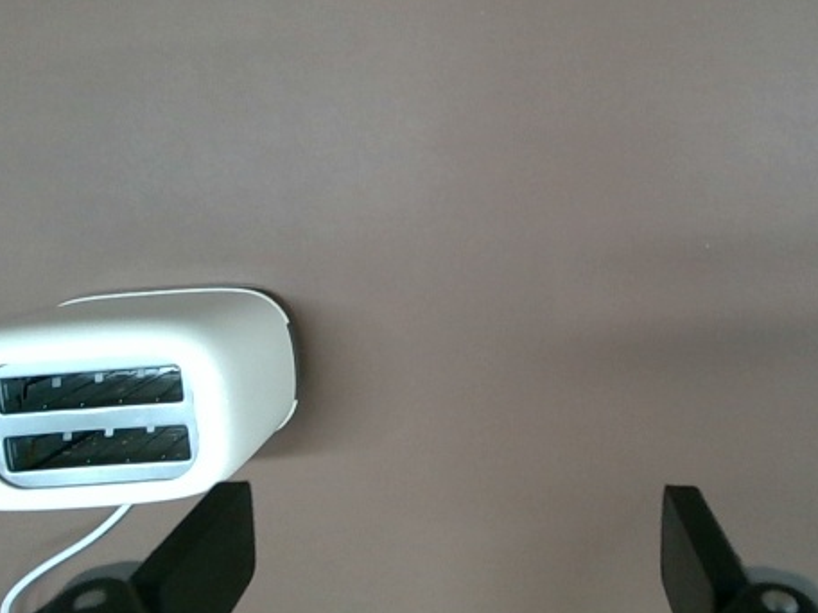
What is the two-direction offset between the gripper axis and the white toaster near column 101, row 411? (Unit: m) 0.268 meters to the left, 0.068 meters down.
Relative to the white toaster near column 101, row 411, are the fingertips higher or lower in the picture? Lower.
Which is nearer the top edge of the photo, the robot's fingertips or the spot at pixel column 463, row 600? The robot's fingertips.
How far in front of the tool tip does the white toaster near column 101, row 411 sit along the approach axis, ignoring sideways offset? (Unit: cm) 31.1 centimeters.
